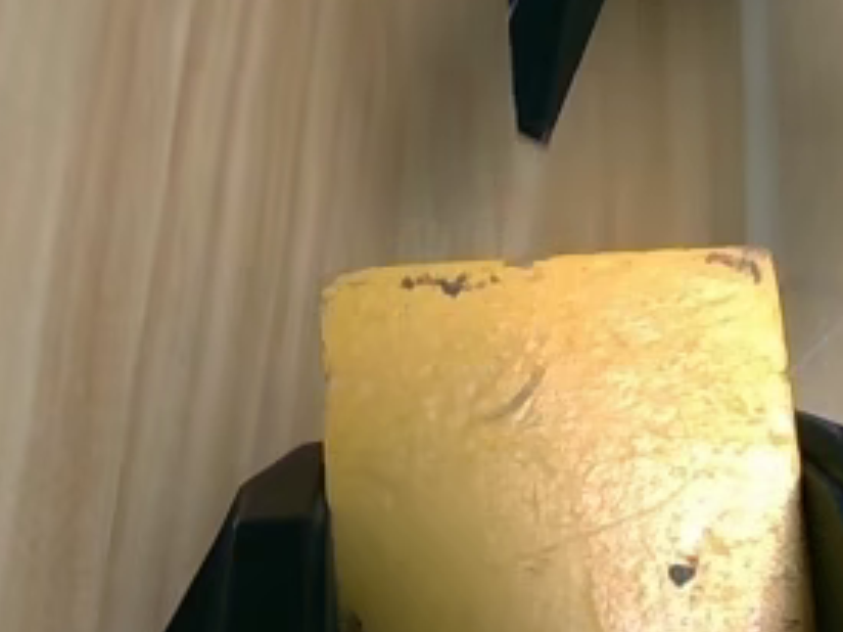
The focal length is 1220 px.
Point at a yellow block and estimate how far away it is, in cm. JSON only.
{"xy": [565, 467], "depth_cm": 10.9}
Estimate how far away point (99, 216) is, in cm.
28.7
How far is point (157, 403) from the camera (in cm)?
27.2
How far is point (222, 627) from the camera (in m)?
0.10
